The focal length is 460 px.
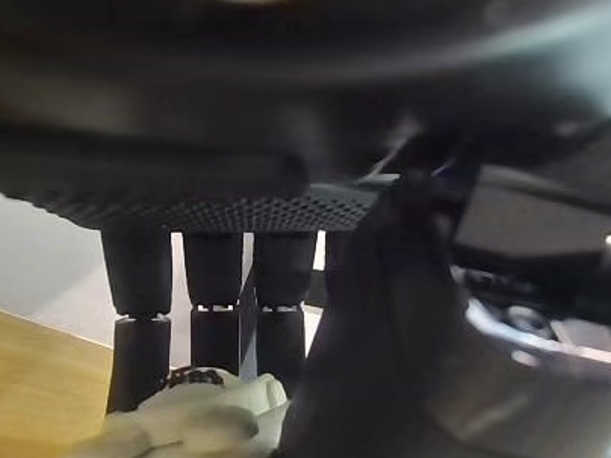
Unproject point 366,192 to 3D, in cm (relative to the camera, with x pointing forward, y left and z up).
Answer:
(7.6, -1.0, 0.6)

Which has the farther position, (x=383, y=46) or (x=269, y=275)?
(x=269, y=275)

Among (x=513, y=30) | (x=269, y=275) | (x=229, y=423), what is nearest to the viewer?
(x=513, y=30)

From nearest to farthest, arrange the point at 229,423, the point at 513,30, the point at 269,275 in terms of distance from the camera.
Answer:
the point at 513,30 → the point at 229,423 → the point at 269,275

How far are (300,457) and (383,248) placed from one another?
0.035 meters

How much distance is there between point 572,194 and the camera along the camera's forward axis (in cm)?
5.5

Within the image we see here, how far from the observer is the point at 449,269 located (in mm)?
54

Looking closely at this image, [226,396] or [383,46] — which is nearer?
[383,46]

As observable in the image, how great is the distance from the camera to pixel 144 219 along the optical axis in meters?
0.088

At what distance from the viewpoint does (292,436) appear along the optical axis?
7.1cm

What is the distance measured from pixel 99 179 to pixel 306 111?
3.0 cm

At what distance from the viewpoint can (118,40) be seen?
0.048 meters

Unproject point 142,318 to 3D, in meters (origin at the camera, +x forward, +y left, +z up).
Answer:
(0.140, 0.052, -0.028)

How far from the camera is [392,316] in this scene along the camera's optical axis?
5.6cm

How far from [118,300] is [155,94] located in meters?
0.093

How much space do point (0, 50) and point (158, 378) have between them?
0.352 ft

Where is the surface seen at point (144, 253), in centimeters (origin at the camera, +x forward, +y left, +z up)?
(11.8, 4.3, -0.6)

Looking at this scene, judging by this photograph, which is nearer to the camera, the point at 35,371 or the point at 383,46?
the point at 383,46

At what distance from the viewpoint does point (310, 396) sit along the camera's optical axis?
0.067 meters

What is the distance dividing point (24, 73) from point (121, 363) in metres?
0.105

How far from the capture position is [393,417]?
55mm

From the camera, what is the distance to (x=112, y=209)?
0.079 metres

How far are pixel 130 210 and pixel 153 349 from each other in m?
0.071
